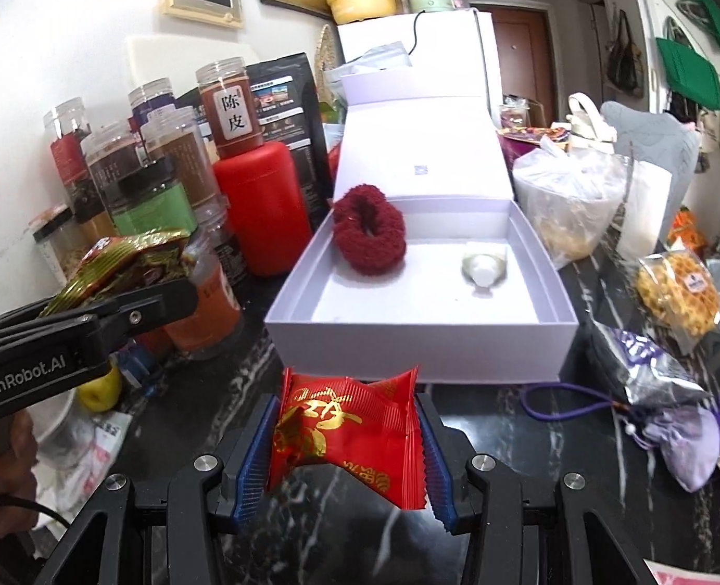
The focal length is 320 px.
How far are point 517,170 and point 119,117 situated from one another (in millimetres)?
551

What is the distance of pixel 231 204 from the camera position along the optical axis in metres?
0.330

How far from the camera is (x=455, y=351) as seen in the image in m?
0.208

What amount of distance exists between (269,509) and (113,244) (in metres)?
0.178

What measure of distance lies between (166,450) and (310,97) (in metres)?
0.463

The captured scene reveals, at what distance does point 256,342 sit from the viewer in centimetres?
29.8

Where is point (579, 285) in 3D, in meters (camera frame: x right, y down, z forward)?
(0.240, -0.012, 0.291)

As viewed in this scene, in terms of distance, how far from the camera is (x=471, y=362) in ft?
0.694

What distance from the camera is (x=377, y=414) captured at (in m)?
0.097

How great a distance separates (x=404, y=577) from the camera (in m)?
0.122

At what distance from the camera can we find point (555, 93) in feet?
8.671

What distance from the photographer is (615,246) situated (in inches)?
13.32

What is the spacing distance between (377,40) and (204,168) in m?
0.927

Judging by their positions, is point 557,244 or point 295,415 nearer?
point 295,415

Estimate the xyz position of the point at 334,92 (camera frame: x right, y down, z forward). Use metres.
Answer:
(-0.052, -0.458, 0.628)

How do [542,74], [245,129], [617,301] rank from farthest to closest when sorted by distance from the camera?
[542,74]
[245,129]
[617,301]

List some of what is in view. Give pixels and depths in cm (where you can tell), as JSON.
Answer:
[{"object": "clear plastic bag", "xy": [570, 210]}, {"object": "small white tube", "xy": [482, 267], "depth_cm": 29.0}, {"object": "dark red fuzzy scrunchie", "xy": [370, 236], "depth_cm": 33.7}, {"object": "lilac drawstring pouch", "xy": [685, 444]}, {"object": "yellow snack bag", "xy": [674, 288]}]
